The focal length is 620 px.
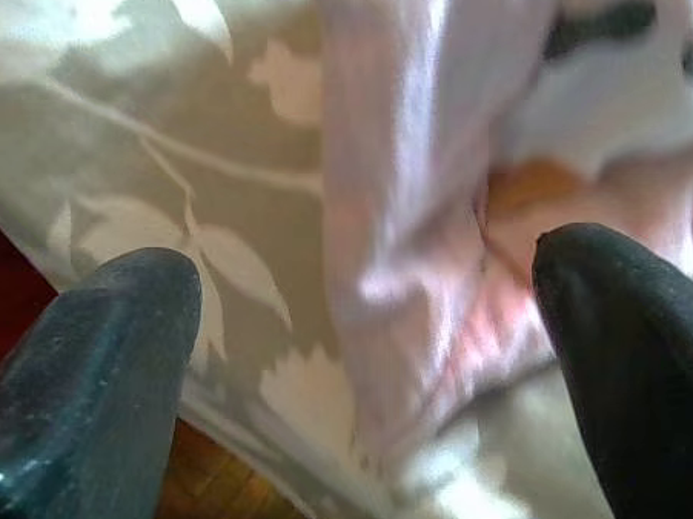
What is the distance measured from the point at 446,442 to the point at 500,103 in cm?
9.3

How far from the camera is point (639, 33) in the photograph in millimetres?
106

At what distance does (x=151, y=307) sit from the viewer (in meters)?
0.07

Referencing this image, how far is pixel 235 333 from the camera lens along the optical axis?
19.7cm

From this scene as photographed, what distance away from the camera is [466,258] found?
135mm

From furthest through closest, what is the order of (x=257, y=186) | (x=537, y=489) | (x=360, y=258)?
(x=257, y=186) → (x=537, y=489) → (x=360, y=258)

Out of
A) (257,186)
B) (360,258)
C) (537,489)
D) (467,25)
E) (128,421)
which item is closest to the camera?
(128,421)

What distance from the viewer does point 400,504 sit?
172 mm

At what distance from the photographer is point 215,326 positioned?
200 mm

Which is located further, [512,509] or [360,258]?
[512,509]

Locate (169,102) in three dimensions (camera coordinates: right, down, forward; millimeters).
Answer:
(-59, -52, 206)

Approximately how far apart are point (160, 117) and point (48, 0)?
0.06m

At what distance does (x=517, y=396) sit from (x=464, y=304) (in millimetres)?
41

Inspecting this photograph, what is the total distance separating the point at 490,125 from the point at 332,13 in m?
0.04

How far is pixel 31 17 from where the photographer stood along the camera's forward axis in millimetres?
221

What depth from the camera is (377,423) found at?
15.0 centimetres

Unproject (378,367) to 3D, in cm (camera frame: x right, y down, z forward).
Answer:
(0.7, 2.5, 13.8)

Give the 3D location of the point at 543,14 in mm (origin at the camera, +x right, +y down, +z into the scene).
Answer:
(33, -41, 104)

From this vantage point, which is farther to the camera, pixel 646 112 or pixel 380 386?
pixel 380 386

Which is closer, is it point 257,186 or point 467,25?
point 467,25

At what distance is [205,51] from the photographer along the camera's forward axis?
20.7cm

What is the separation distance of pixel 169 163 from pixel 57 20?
0.226ft
